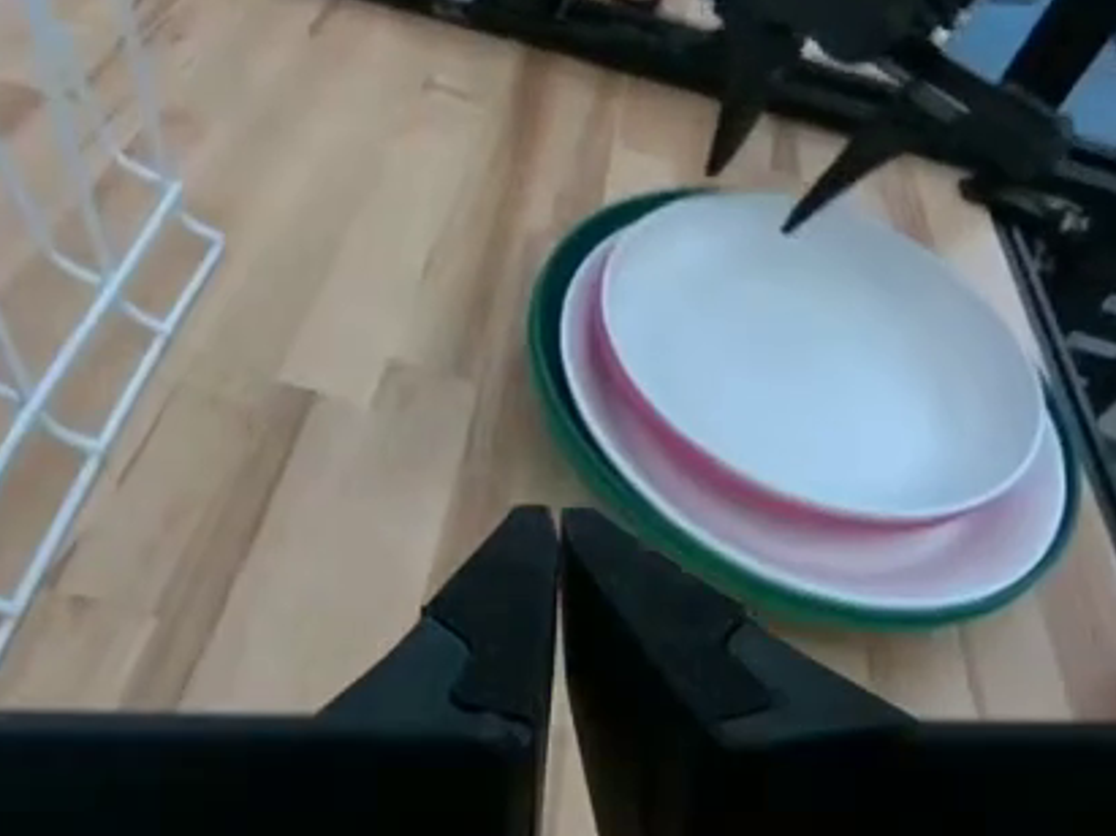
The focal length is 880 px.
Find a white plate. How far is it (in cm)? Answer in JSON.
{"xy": [818, 362], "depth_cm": 41.7}
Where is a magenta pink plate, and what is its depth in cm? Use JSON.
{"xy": [791, 544], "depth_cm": 32.6}
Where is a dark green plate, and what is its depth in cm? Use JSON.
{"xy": [571, 432], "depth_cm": 34.9}
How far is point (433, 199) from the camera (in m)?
0.499
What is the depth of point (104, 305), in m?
0.366
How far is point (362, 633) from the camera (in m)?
0.317
